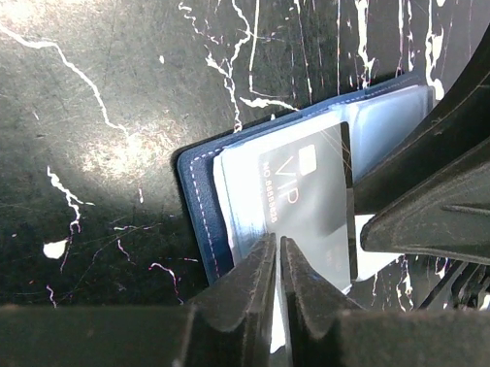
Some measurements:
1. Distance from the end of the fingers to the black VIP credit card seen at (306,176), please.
Approx. 1.2 inches.
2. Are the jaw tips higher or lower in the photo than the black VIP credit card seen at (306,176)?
Lower.
